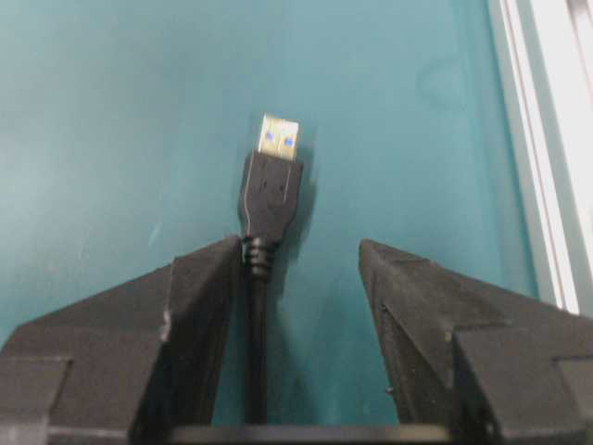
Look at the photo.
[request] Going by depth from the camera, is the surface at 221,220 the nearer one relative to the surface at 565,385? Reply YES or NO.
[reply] NO
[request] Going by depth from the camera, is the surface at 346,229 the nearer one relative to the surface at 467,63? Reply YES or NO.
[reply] YES
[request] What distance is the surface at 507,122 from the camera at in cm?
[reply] 19.4
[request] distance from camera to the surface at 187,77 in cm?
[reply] 18.9
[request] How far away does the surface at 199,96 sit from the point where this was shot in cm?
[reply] 18.6
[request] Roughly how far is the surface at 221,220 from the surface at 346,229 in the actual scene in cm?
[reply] 3.5
